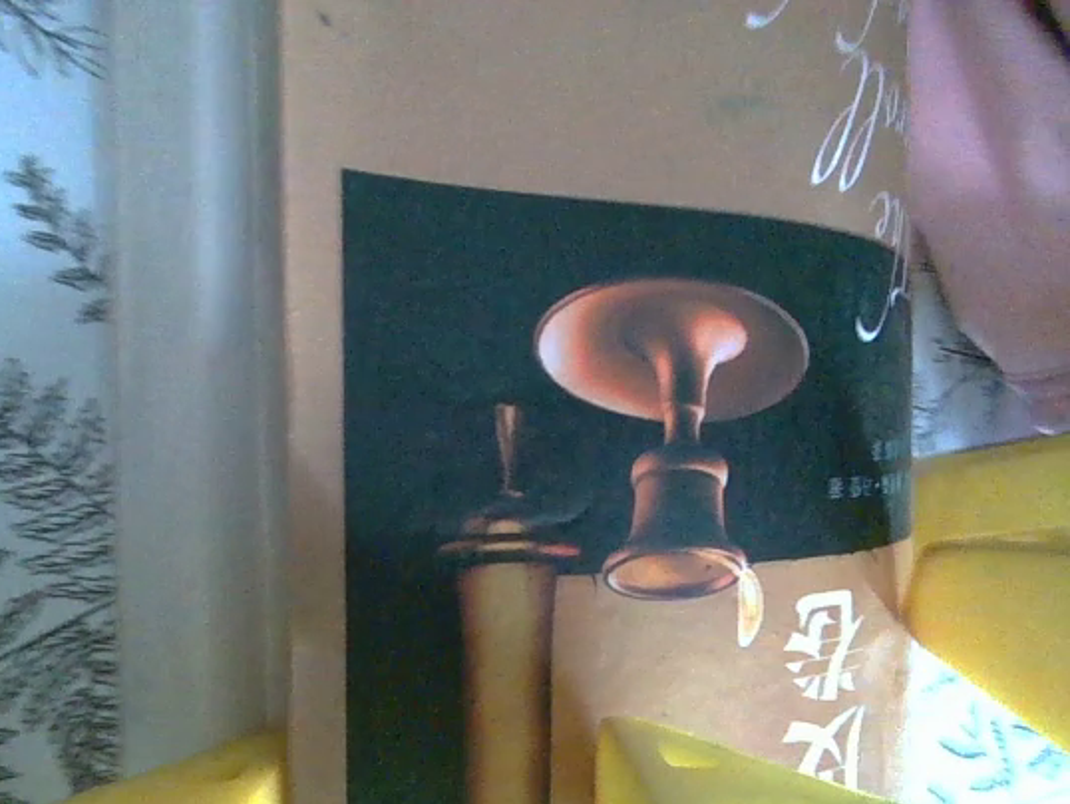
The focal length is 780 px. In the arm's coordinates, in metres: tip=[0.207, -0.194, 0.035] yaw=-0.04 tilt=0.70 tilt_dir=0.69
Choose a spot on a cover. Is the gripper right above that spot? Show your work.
Cover: pixel (454, 498)
Where the gripper would land: (455, 762)
Gap right in the picture ≈ -0.002 m
Gap up in the picture ≈ 0.032 m
Picture right, in the arm's axes = (cos(yaw), sin(yaw)) = (cos(-0.04), sin(-0.04)) = (0.999, -0.040)
Picture up, in the arm's axes = (-sin(yaw), cos(yaw)) = (0.040, 0.999)
Move = gap right × picture right + gap up × picture up = -0.002 × (0.999, -0.040) + 0.032 × (0.040, 0.999) = (-0.001, 0.032) m
Target = tip + move = (0.207, -0.194) + (-0.001, 0.032) = (0.206, -0.162) m
Distance to move = √((-0.001)² + 0.032²) = 0.032 m
Lined up (within 0.02 m)? 0.032 ≥ 0.02, so no
